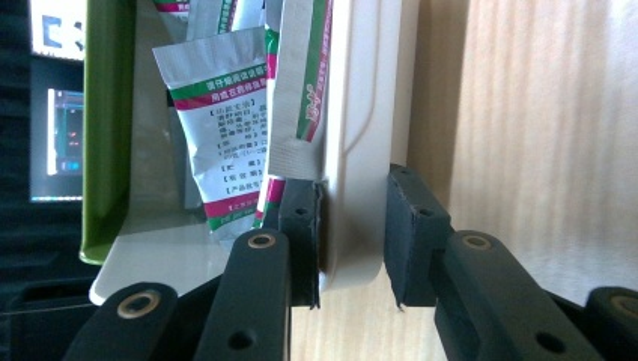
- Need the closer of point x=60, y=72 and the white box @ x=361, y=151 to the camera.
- the white box @ x=361, y=151
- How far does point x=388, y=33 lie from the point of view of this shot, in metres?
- 0.084 metres
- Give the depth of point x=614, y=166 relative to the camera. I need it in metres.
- 0.083 metres
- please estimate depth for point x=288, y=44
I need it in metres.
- 0.083 metres
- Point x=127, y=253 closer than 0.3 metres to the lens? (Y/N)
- Y
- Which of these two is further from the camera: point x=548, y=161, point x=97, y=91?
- point x=97, y=91
